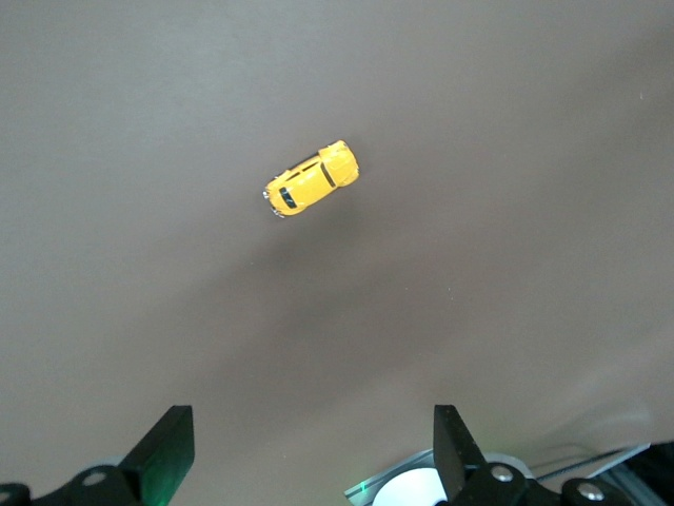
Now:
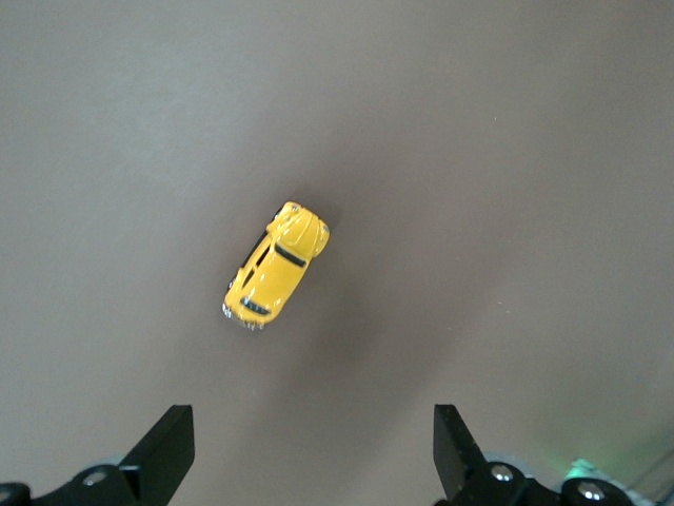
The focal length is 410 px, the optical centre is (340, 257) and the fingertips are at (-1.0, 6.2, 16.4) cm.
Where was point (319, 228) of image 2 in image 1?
[354, 167]
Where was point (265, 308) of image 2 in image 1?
[294, 203]
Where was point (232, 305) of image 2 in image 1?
[271, 191]
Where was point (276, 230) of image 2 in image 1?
[326, 154]
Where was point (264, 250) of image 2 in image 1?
[312, 163]
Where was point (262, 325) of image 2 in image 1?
[283, 217]
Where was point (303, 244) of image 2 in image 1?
[339, 172]
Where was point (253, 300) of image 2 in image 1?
[288, 194]
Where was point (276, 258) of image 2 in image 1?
[318, 171]
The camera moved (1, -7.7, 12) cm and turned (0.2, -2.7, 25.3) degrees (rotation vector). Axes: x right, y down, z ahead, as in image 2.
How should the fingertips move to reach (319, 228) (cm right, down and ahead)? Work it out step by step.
Same point in image 1: (354, 167)
Lens distortion: small
Corrected for the turn = (354, 167) rotated by (-0.2, 2.7, -25.3) degrees = (333, 167)
Parallax in y = 167 - 228 = -61 px
Pixels from centre = 167 - 257 = -90 px
Depth = (focal length * move down - pixels from centre * move ahead) / parallax = (410 * (-7.7) - (-90) * 12) / (-61) = (-3157 - (-1080)) / (-61) = -2077 / (-61) = 34.0 cm
Right of the camera = (x - centre x) * depth / focal length = (319 - 340) * 34.0 / 410 = -1.7 cm
Down from the camera = (y - centre y) * depth / focal length = (228 - 257) * 34.0 / 410 = -2.4 cm
From the fingertips = (right, down, depth) - fingertips = (-1.7, -2.4, 34.0) - (-1.0, 6.2, 16.4) = (-0.7, -8.6, 17.6) cm
Between the fingers? no
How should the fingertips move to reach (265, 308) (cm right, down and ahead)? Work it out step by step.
Same point in image 1: (294, 203)
Lens distortion: small
Corrected for the turn = (294, 203) rotated by (-0.2, 2.7, -25.3) degrees = (295, 225)
Parallax in y = 225 - 308 = -83 px
Pixels from centre = 225 - 257 = -32 px
Depth = (focal length * move down - pixels from centre * move ahead) / parallax = (410 * (-7.7) - (-32) * 12) / (-83) = (-3157 - (-384)) / (-83) = -2773 / (-83) = 33.4 cm
Right of the camera = (x - centre x) * depth / focal length = (265 - 340) * 33.4 / 410 = -6.1 cm
Down from the camera = (y - centre y) * depth / focal length = (308 - 257) * 33.4 / 410 = 4.2 cm
From the fingertips = (right, down, depth) - fingertips = (-6.1, 4.2, 33.4) - (-1.0, 6.2, 16.4) = (-5.1, -2.0, 17.0) cm
Between the fingers? no
